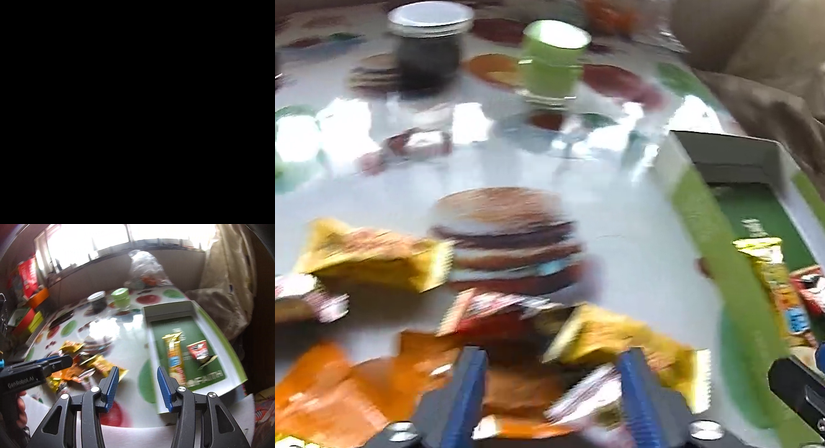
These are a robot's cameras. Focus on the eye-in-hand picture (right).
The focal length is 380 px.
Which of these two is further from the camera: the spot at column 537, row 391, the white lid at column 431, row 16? white lid at column 431, row 16
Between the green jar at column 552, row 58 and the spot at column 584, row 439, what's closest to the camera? spot at column 584, row 439
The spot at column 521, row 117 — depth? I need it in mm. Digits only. 308
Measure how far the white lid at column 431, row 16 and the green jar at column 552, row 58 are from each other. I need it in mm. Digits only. 114
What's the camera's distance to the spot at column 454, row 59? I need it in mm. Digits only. 318
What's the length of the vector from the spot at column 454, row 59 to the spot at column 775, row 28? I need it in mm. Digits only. 626
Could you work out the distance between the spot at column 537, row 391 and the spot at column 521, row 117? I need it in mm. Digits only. 219
